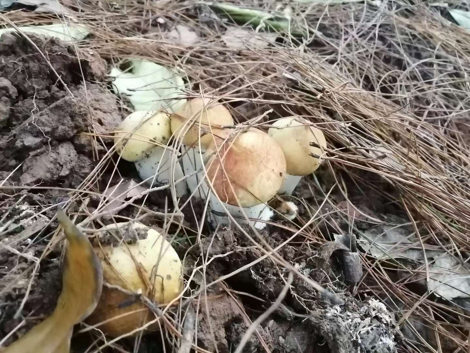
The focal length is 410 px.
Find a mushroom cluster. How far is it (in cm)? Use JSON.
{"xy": [222, 158], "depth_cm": 20.9}
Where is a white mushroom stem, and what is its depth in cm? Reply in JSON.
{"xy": [237, 213], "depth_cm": 22.7}
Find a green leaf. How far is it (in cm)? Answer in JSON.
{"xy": [150, 86], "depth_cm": 28.7}
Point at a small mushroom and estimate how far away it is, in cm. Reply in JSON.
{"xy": [135, 277], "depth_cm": 17.1}
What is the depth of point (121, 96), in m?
0.276
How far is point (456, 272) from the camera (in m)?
0.233
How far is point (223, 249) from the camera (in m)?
0.205
